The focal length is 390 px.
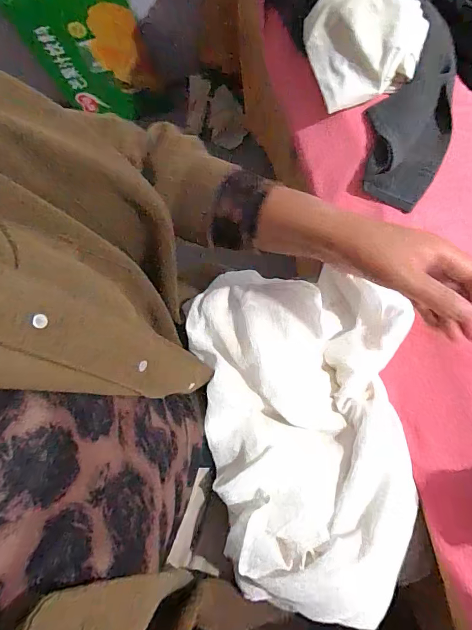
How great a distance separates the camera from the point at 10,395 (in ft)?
0.77

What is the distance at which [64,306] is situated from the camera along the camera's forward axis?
0.828 feet

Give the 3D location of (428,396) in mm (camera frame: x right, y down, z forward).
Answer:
(211, 86, 407)

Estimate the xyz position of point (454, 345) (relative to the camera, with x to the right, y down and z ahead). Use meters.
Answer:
(0.238, 0.031, 0.396)

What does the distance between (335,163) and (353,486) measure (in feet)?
1.30

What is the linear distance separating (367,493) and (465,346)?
0.590 ft

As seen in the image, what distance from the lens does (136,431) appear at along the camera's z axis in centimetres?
30.4

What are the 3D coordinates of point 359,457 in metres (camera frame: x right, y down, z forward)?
(0.132, 0.143, 0.410)

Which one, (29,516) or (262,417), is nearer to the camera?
(29,516)

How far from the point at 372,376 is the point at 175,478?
0.735 feet

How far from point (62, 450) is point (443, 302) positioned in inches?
10.69

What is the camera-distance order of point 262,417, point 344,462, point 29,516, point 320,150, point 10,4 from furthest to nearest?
point 10,4 → point 320,150 → point 262,417 → point 344,462 → point 29,516

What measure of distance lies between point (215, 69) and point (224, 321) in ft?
2.76

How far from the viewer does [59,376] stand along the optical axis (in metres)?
0.24

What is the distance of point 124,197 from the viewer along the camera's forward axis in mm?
336

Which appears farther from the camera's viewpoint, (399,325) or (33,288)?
(399,325)

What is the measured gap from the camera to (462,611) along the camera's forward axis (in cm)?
37.1

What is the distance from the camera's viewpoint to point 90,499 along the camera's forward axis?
0.26 metres

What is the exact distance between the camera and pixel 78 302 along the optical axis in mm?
262

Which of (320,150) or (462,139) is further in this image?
(320,150)

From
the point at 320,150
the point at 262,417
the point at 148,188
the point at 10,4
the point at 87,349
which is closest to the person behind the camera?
the point at 87,349

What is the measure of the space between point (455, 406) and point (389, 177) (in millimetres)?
273

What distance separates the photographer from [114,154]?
1.053 feet
